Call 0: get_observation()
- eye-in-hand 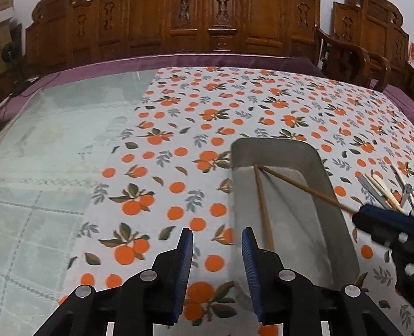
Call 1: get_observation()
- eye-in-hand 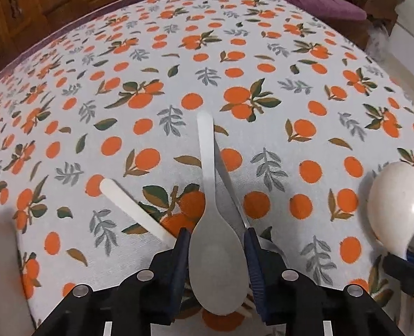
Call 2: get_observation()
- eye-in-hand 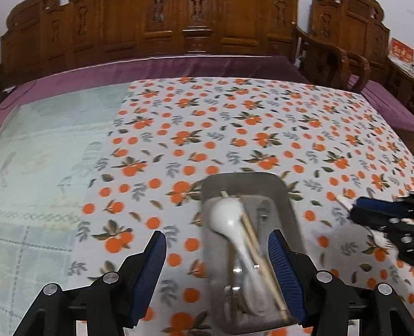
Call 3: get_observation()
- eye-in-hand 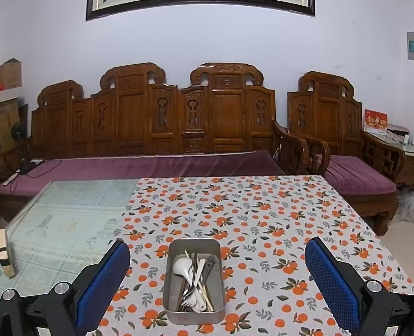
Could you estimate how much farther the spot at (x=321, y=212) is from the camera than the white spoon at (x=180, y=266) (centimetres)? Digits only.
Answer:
21.7
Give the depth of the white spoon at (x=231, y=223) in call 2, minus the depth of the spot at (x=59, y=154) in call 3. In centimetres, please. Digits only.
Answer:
-128.3
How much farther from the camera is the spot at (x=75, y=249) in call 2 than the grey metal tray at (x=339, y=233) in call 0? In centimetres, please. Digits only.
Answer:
6.4
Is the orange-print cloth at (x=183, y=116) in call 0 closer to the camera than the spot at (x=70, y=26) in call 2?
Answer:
yes
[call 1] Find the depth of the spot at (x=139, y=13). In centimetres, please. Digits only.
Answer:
35.0
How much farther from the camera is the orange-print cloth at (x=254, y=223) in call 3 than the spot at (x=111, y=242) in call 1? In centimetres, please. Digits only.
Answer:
50.4
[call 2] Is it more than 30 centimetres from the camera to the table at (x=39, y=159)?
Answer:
yes
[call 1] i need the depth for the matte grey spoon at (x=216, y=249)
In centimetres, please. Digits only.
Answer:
12.8
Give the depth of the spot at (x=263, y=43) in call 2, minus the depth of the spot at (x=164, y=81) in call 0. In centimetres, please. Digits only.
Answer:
54.7
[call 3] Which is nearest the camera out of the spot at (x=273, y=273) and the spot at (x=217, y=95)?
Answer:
spot at (x=273, y=273)
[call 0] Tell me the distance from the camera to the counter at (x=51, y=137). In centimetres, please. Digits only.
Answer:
41.2
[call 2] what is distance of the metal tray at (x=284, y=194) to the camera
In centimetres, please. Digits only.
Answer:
29.7
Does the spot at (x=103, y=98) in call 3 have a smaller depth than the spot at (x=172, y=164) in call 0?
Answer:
no
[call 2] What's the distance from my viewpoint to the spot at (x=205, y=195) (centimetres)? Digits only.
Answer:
31.4
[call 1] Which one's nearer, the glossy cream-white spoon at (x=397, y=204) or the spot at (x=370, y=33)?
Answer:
glossy cream-white spoon at (x=397, y=204)
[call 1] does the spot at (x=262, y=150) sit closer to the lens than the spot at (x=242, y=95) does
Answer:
yes
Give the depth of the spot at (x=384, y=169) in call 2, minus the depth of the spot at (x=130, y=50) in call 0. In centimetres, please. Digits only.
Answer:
-76.3
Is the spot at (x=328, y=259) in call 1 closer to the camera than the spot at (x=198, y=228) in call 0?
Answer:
yes
